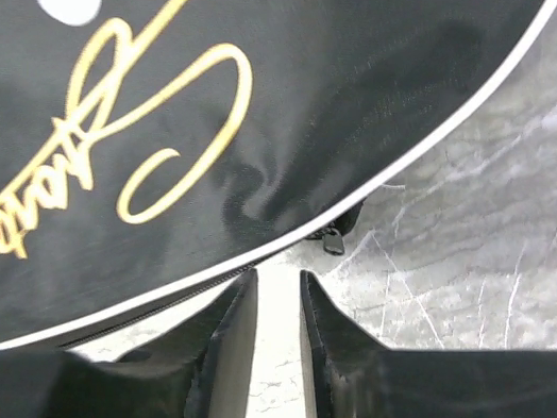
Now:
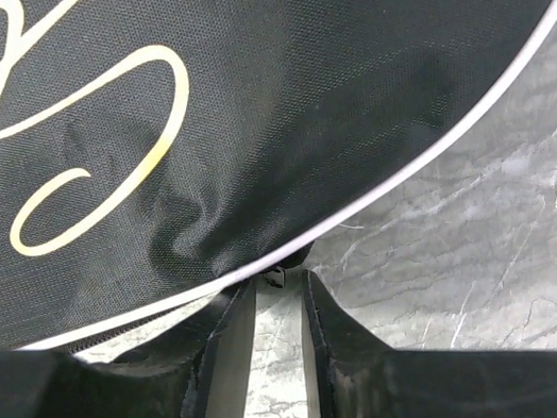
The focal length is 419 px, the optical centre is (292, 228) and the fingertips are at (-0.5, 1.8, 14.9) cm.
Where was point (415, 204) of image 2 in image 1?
[458, 166]
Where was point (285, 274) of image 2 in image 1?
[341, 237]
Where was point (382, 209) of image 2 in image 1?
[427, 172]
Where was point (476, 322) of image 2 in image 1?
[533, 283]
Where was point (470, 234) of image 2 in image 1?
[516, 192]
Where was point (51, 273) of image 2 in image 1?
[149, 237]
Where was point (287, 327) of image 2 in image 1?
[347, 291]
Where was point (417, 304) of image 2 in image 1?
[469, 265]
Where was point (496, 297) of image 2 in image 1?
[552, 255]
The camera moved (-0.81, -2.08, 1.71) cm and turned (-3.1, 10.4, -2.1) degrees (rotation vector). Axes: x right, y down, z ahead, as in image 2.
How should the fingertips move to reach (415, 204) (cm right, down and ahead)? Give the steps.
Match in image 1: (458, 166)
Lens distortion: small
Corrected for the turn = (458, 166) rotated by (3.1, -10.4, 2.1) degrees = (379, 151)
Shift in y = 151 − 204 = -53 px
Pixels from centre = 151 − 228 = -77 px
Depth = (focal length × move down − pixels from centre × move ahead) ÷ shift = (419 × (-2.08) − (-77) × 1.71) ÷ (-53) = (-871.52 − (-131.67)) ÷ (-53) = -739.85 ÷ (-53) = 14.0 cm
Right of the camera = (x − centre x) × depth ÷ focal length = (415 − 292) × 14.0 ÷ 419 = 4.1 cm
Down from the camera = (y − centre y) × depth ÷ focal length = (204 − 228) × 14.0 ÷ 419 = -0.8 cm
Offset = (right, down, depth) − fingertips = (4.1, -0.8, 14.0) − (-0.5, 1.8, 14.9) = (4.6, -2.6, -0.9) cm
Would closing now pinch that exact spot? no
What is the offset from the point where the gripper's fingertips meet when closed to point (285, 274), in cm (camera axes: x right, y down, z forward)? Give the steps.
Match in image 1: (341, 237)
Lens distortion: small
Corrected for the turn = (341, 237) rotated by (3.1, -10.4, 2.1) degrees = (265, 215)
Shift in y = 215 − 274 = -59 px
Pixels from centre = 215 − 228 = -13 px
Depth = (focal length × move down − pixels from centre × move ahead) ÷ shift = (419 × (-2.08) − (-13) × 1.71) ÷ (-59) = (-871.52 − (-22.23)) ÷ (-59) = -849.29 ÷ (-59) = 14.4 cm
Right of the camera = (x − centre x) × depth ÷ focal length = (285 − 292) × 14.4 ÷ 419 = -0.2 cm
Down from the camera = (y − centre y) × depth ÷ focal length = (274 − 228) × 14.4 ÷ 419 = 1.6 cm
Offset = (right, down, depth) − fingertips = (-0.2, 1.6, 14.4) − (-0.5, 1.8, 14.9) = (0.3, -0.2, -0.5) cm
Would closing now pinch that exact spot? yes
